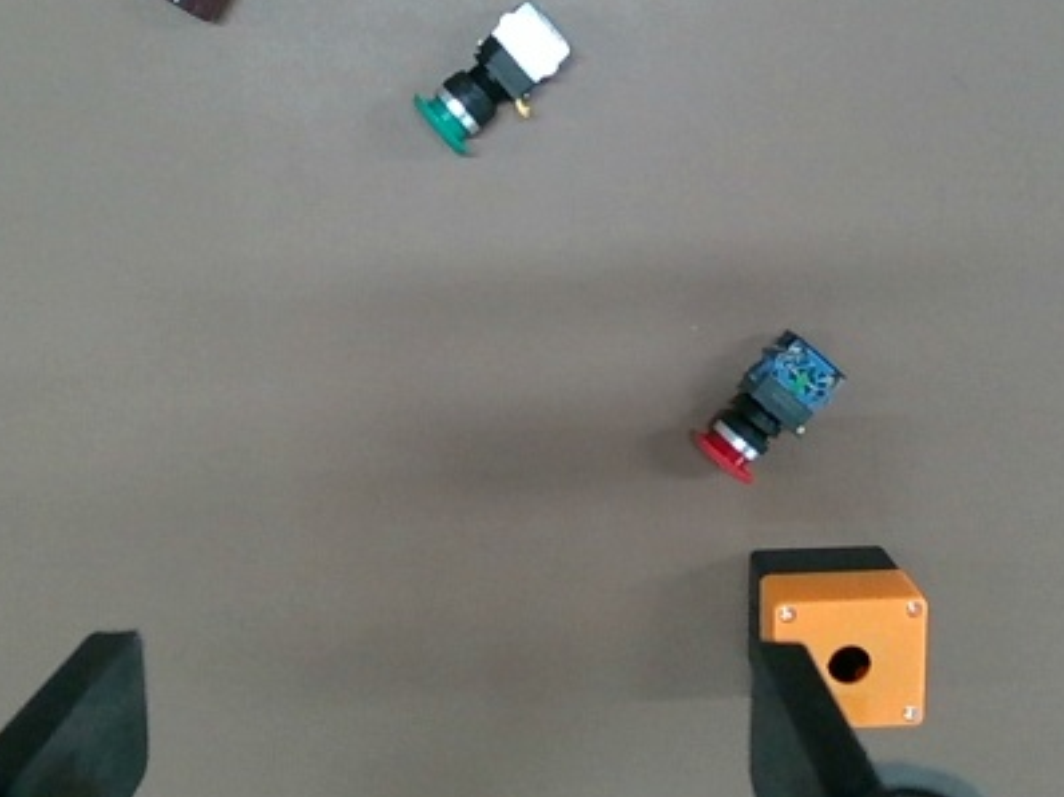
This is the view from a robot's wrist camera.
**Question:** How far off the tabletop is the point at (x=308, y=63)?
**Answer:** Its height is 0.0 cm.

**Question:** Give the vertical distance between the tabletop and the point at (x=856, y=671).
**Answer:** Its height is 5.0 cm.

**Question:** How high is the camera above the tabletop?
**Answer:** The camera is at 54.2 cm.

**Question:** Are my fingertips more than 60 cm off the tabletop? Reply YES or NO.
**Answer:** NO

